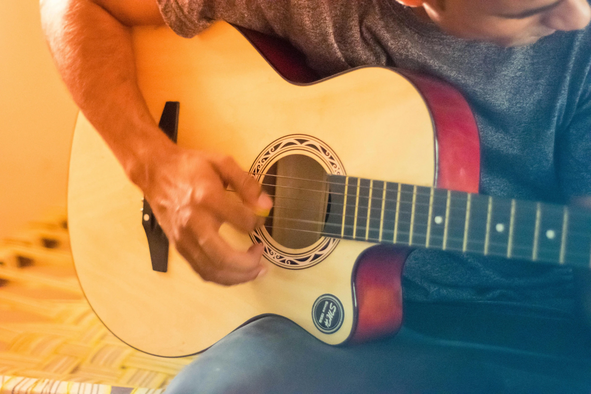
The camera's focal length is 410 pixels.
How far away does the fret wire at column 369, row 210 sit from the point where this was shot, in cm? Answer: 37.6
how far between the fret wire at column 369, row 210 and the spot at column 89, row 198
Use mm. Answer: 326
